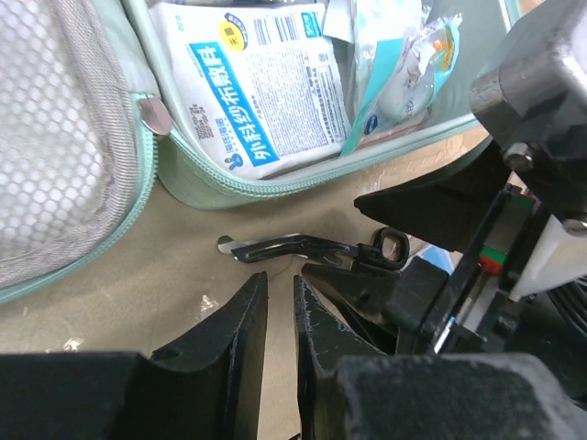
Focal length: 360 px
camera to the point at 186,233 distance pls
Tell me briefly. -> Roughly 205 mm.
Can the camera see the scissors right now? -> Yes.
